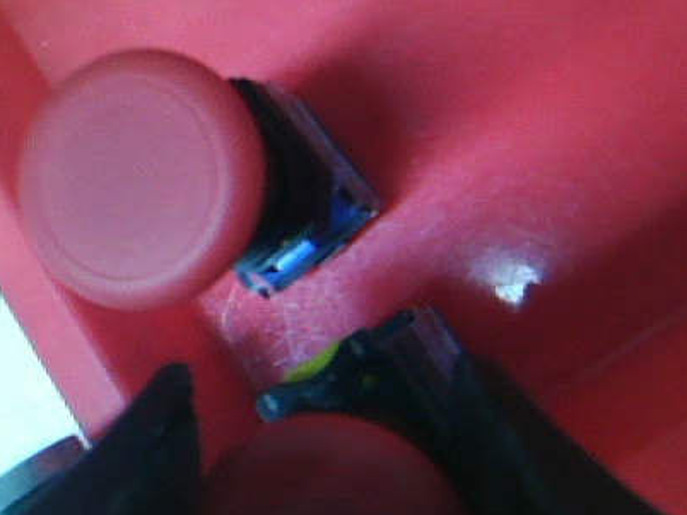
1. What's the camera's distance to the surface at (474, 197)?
183mm from the camera.
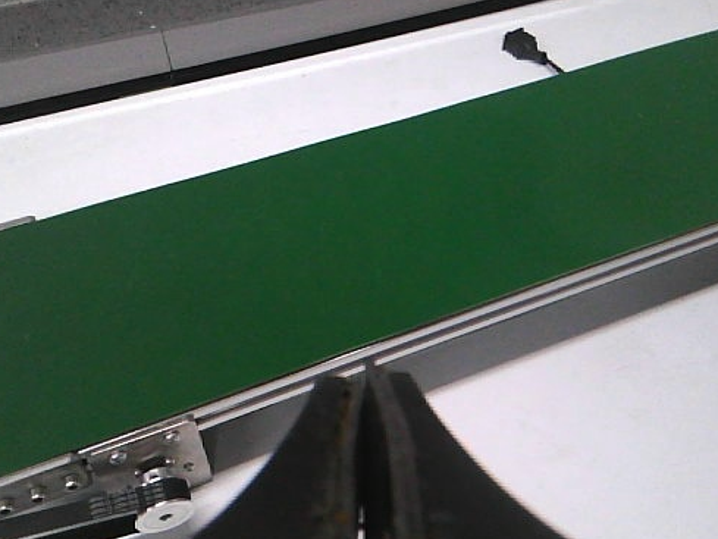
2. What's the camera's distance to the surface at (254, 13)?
569mm from the camera.
